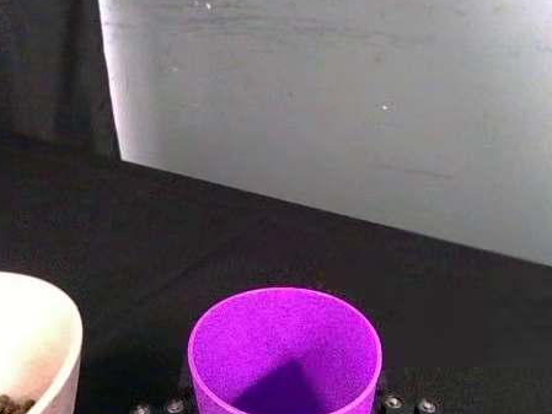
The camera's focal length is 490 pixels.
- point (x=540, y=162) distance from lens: 64.4 centimeters
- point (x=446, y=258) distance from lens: 39.7 centimeters
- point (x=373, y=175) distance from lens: 76.8 centimeters
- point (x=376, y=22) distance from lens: 67.9 centimeters
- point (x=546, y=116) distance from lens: 62.0 centimeters
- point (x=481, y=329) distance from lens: 32.2 centimeters
